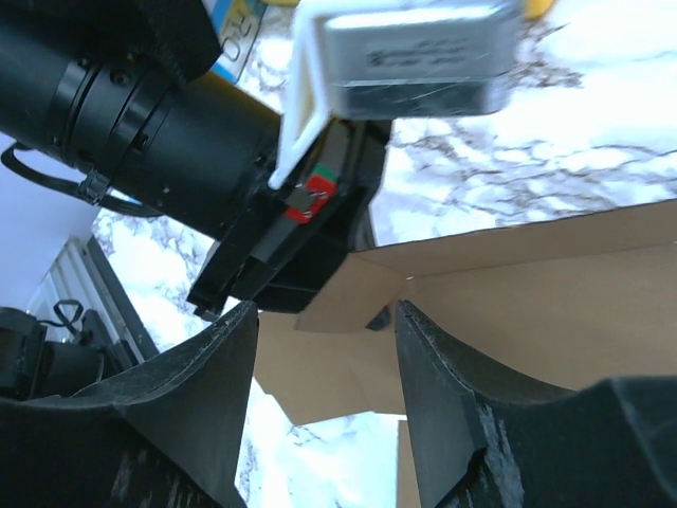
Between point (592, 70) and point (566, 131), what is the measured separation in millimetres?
46

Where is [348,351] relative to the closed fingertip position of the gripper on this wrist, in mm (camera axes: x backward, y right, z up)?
(-95, 10, -36)

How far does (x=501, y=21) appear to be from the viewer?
0.08 meters

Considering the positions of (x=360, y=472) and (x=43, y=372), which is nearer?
(x=360, y=472)

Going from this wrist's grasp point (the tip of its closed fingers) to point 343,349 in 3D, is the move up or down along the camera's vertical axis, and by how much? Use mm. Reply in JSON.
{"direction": "down", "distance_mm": 35}

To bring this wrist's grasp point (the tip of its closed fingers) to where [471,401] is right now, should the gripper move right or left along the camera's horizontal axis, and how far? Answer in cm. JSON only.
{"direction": "right", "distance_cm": 2.6}

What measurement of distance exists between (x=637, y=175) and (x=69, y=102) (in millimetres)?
273

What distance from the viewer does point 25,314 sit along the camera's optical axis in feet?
1.34

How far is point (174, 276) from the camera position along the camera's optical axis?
46.4 cm

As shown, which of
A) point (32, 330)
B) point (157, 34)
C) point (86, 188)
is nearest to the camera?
point (157, 34)

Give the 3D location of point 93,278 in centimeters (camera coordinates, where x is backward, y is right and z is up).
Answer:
(-57.5, -34.6, -3.2)

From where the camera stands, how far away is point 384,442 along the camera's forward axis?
0.27 meters

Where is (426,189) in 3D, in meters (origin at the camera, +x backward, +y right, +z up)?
(-0.311, 0.064, 0.049)

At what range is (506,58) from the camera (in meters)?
0.09

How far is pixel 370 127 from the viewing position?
144 mm

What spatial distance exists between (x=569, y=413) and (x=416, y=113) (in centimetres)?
7.5

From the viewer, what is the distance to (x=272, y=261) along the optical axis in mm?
150

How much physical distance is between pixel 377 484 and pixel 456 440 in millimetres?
218

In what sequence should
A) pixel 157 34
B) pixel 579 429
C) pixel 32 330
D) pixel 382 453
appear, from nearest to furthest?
pixel 579 429 < pixel 157 34 < pixel 382 453 < pixel 32 330

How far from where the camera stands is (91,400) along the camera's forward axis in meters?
0.07

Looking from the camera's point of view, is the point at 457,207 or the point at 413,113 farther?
the point at 457,207

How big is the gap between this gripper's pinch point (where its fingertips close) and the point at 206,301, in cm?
5.1

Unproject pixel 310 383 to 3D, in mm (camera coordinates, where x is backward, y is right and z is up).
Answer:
(-260, -19, -80)

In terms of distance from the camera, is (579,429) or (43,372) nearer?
(579,429)

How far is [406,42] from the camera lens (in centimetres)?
8.5

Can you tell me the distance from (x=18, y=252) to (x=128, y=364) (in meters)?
0.34

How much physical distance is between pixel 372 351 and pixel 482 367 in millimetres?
162
